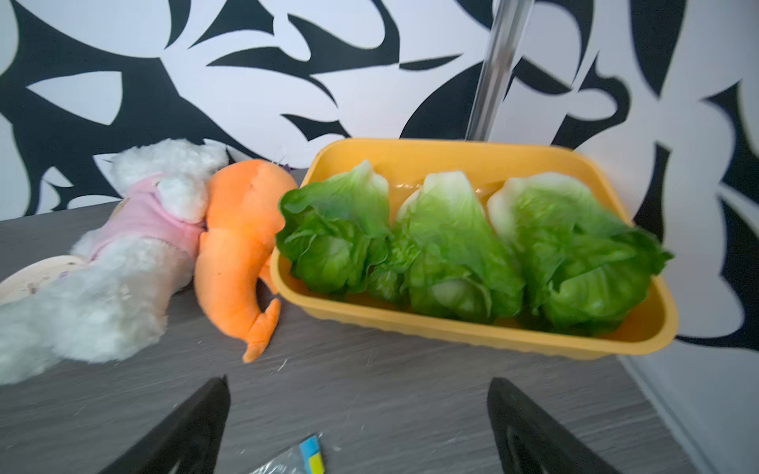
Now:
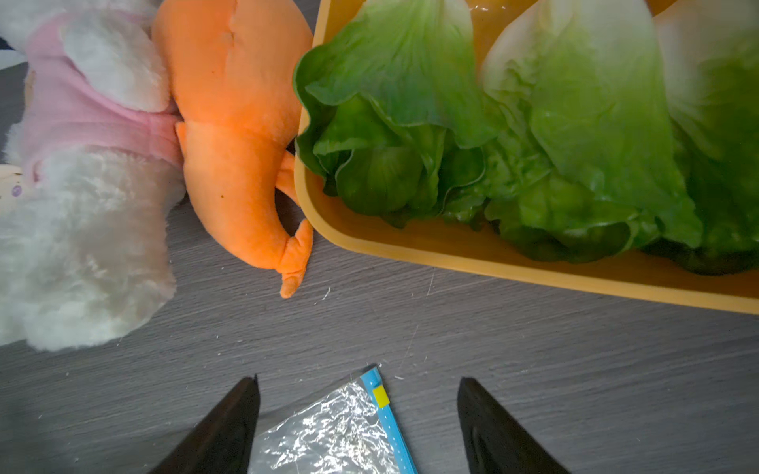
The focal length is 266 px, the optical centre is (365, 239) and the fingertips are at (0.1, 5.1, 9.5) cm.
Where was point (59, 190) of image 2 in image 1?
[116, 255]
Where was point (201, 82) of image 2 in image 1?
[226, 207]
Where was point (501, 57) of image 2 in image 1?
[405, 206]
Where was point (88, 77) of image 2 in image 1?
[162, 200]
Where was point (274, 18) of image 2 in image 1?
[277, 181]
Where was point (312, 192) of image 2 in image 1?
[281, 271]
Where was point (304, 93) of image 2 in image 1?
[282, 209]
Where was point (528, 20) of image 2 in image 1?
[418, 190]
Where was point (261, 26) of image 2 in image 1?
[269, 184]
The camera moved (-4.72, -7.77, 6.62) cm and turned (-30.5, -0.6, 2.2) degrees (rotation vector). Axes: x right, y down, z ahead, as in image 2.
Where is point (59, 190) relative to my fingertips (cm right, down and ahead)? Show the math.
In image 1: (116, 255)
Lens distortion: small
Without the rotation = (116, 255) rotated by (30.5, 0.6, -2.2) degrees = (93, 115)
Shift in y = 115 - 190 = -75 px
Pixels from centre = 115 - 239 = -124 px
Depth = (focal length · move down - pixels from centre · move ahead) / shift = (266 · (-7.77) - (-124) · 6.62) / (-75) = (-2066.82 - (-820.88)) / (-75) = -1245.94 / (-75) = 16.6 cm
Right of the camera ≈ -19.2 cm
Down from the camera ≈ -2.9 cm
From the fingertips = (right, down, depth) - fingertips = (-19.2, -2.9, 16.6) - (0.1, 5.1, 9.5) = (-19.3, -8.0, 7.1) cm
Between the fingers? no
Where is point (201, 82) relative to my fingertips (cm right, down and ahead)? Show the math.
In image 1: (226, 207)
Lens distortion: small, but non-square pixels can throw off triangulation
Depth by eye ≈ 17.4 cm
Right of the camera ≈ -10.7 cm
Down from the camera ≈ -9.6 cm
From the fingertips = (right, down, depth) - fingertips = (-10.7, -9.6, 17.4) - (0.1, 5.1, 9.5) = (-10.8, -14.7, 7.9) cm
Between the fingers? no
